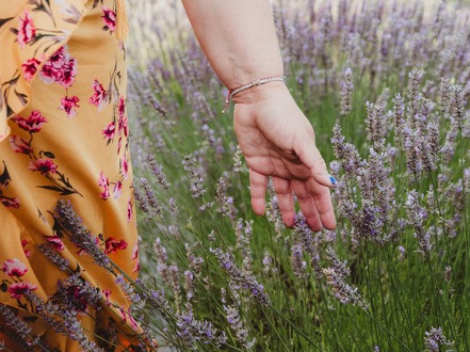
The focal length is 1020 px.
> Camera distance of the beaded bracelet located at <249, 85> (cm)? Reply in plain English.
From the viewpoint of this photo, the beaded bracelet located at <249, 85> is 99.8 centimeters away.
